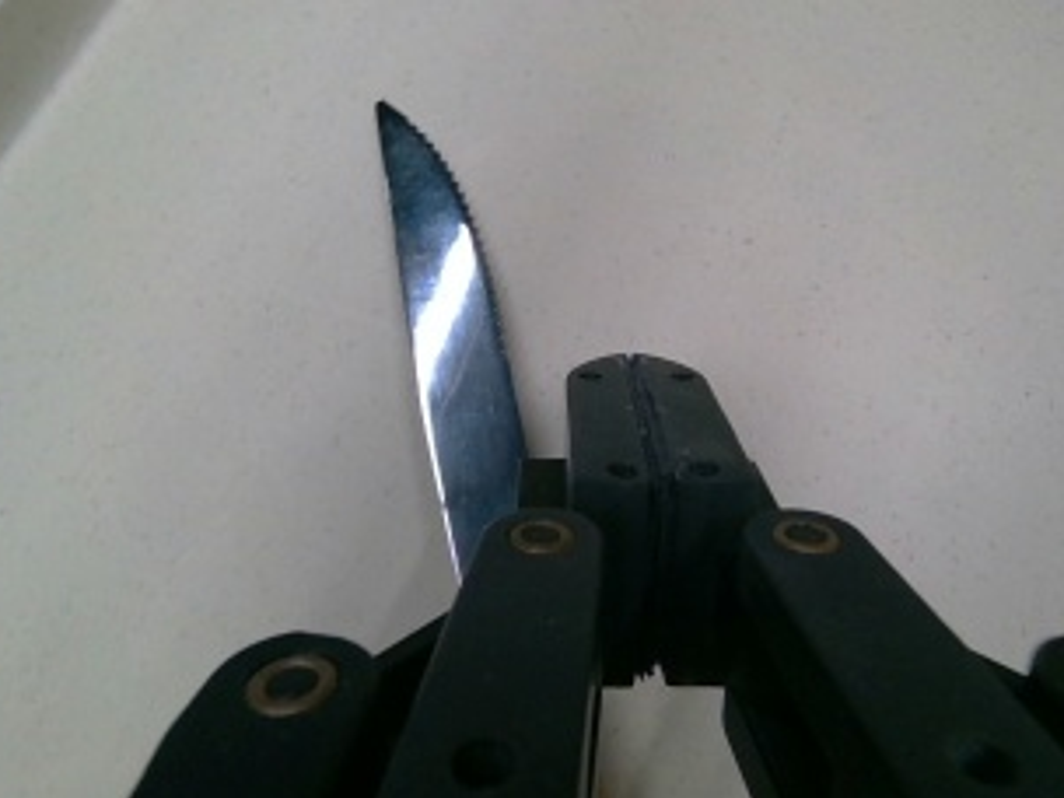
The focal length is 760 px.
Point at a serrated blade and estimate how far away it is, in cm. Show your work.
Location: (449, 316)
Edges: (414, 341), (496, 324)
Apparent size = √((496 - 414)² + (341 - 324)²) = 84 px
True size ≈ 1.4 cm
Depth = focal length × true size / apparent size = 760 × 1.4 / 84 = 12.7 cm
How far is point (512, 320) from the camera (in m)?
0.131
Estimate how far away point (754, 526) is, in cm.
7.4
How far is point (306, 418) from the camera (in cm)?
12.7
